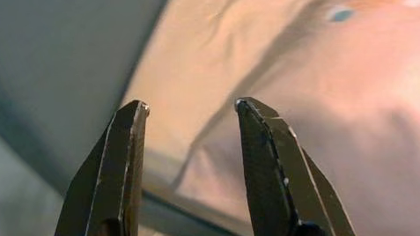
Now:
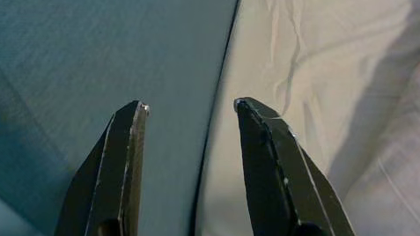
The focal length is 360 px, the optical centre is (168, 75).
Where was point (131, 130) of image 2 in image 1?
on the gripper
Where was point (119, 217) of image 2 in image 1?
on the gripper
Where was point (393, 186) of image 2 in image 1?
[266, 92]
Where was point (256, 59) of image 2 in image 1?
out of view
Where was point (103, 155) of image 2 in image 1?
on the gripper
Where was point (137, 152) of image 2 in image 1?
on the gripper
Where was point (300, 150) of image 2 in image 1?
on the gripper
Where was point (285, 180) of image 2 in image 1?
on the gripper
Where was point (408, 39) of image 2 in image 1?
out of view
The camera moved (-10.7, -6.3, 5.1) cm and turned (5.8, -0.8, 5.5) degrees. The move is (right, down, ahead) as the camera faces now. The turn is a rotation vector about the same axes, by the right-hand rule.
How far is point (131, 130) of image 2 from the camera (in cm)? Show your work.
Match in image 1: it moves with the camera, so can't triangulate
Depth by eye ≈ 9.1 cm
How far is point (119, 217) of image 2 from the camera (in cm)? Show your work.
Match in image 1: it moves with the camera, so can't triangulate
Depth by eye ≈ 6.8 cm
